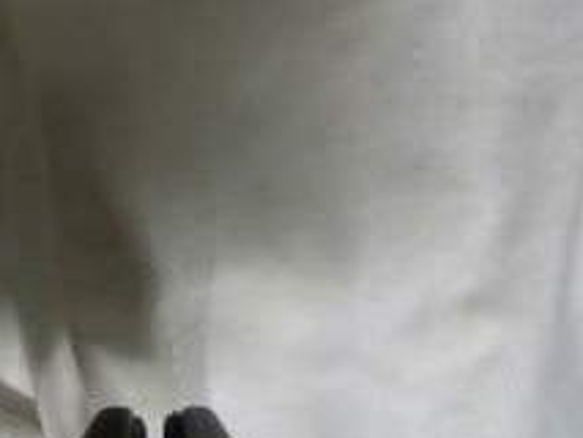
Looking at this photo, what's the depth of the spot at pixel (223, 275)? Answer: ~11.3 cm
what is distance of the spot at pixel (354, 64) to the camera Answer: ~11.1 cm
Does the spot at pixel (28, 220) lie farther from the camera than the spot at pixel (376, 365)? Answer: no
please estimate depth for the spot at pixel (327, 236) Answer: ~11.8 cm
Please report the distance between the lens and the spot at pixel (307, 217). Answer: ~11.5 cm
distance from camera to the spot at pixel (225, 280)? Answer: ~11.4 cm
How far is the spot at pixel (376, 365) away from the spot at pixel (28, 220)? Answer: ~5.4 cm
